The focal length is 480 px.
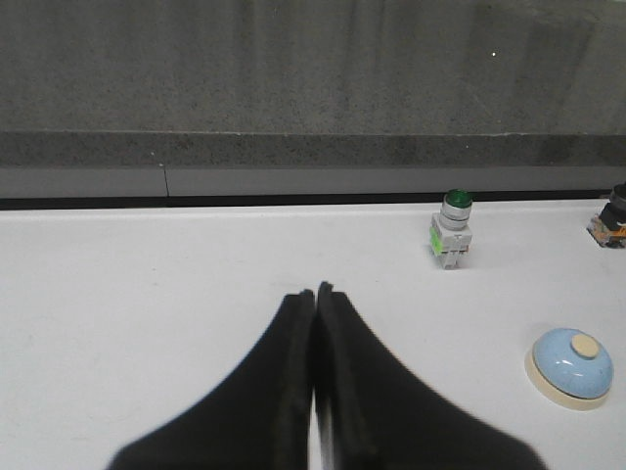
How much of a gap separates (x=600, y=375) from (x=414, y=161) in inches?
10.50

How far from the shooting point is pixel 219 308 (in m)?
0.43

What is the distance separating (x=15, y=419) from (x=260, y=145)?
1.010ft

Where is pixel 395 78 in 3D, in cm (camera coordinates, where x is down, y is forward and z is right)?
(-17.7, 63.3, 10.8)

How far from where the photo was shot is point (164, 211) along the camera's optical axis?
0.53 metres

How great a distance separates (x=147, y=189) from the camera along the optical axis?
530mm

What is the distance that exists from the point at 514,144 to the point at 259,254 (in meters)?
0.30

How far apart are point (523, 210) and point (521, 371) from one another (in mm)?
239

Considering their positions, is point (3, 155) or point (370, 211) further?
point (370, 211)

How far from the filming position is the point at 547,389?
378 mm

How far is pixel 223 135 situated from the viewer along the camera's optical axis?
485 millimetres

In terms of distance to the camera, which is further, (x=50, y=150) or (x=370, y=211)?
(x=370, y=211)

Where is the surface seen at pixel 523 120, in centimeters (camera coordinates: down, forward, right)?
(-10.6, 55.4, 24.1)

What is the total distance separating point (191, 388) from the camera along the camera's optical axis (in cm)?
36.6

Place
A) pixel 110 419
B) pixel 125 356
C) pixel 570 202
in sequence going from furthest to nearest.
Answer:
pixel 570 202, pixel 125 356, pixel 110 419

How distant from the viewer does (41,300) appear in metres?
0.42

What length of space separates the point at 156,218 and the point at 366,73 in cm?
33.0

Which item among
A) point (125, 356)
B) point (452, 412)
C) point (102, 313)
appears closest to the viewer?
point (452, 412)

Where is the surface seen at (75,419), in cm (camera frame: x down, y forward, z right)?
(14.5, 34.0, -16.7)

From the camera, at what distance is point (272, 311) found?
16.95 inches

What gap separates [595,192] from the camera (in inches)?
24.25

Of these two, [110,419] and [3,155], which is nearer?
[110,419]

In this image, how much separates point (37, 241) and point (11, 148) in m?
0.09
